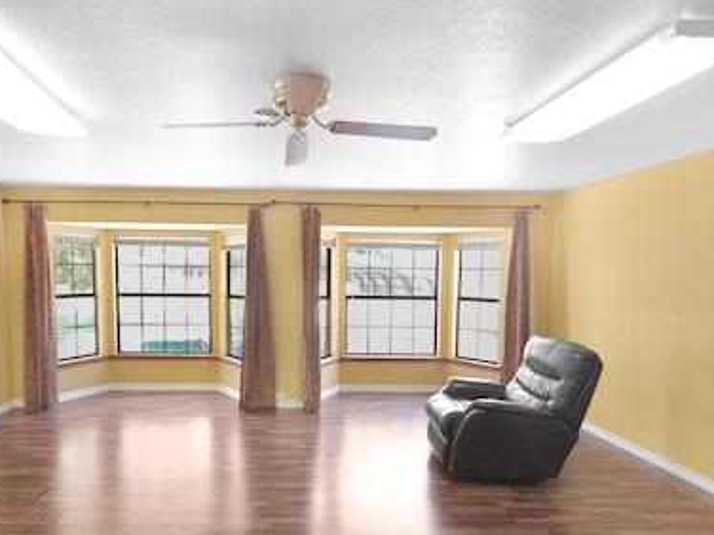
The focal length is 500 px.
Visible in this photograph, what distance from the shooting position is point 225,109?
9.32 ft

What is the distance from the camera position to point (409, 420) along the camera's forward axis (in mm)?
5558

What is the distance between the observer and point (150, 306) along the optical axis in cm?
658

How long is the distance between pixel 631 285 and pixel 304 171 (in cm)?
311

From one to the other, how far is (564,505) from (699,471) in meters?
1.24

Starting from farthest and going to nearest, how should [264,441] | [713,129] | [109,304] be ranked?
[109,304] → [264,441] → [713,129]

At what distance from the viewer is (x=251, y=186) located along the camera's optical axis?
5.57 metres

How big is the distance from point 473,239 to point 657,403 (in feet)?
9.89

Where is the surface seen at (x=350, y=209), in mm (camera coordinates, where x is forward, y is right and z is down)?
(5977, -136, -641)

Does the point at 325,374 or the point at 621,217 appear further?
the point at 325,374

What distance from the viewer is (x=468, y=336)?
7.05 metres

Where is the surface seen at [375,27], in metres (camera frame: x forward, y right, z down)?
(2.09, 0.04, -0.92)

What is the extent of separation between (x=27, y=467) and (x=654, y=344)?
208 inches

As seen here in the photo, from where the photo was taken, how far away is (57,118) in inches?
108

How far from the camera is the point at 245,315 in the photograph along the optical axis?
5581 mm

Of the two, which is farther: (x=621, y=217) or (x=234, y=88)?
(x=621, y=217)

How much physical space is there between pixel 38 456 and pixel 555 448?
4.16 m

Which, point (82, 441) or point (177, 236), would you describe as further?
point (177, 236)

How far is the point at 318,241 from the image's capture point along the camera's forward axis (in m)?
5.80

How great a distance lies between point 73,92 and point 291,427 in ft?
12.1

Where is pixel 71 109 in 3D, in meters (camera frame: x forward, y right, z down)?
(2.77, -1.67, -0.91)

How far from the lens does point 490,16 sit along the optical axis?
82.1 inches

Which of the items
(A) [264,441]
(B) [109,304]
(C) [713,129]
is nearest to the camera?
(C) [713,129]
